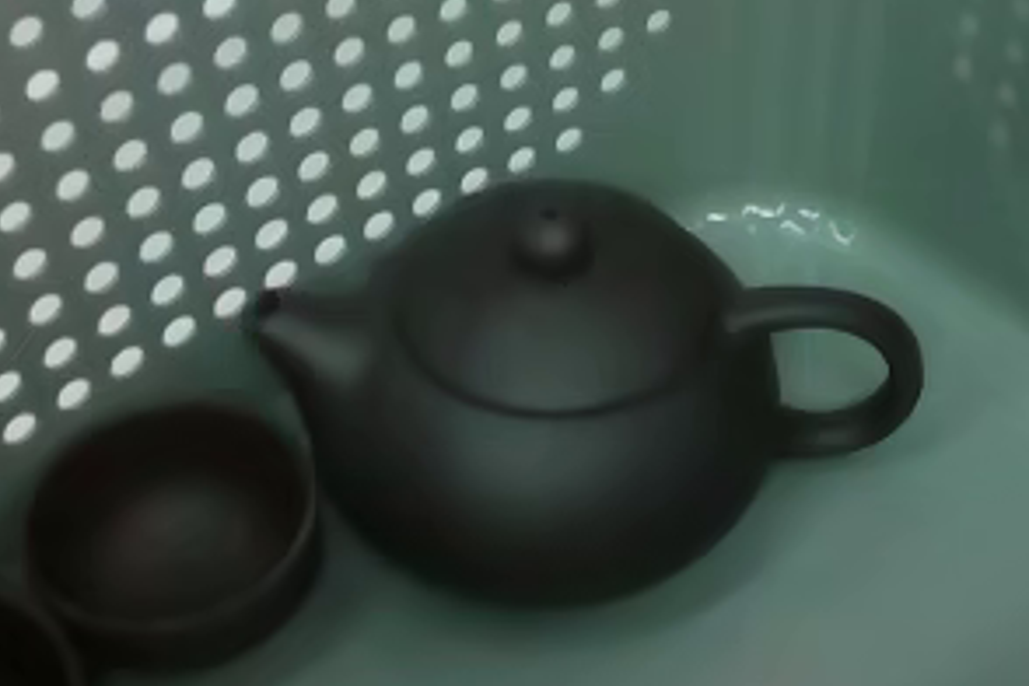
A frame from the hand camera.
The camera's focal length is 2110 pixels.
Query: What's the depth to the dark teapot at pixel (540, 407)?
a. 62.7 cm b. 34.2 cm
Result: b
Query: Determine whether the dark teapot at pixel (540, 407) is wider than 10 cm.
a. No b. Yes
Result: a
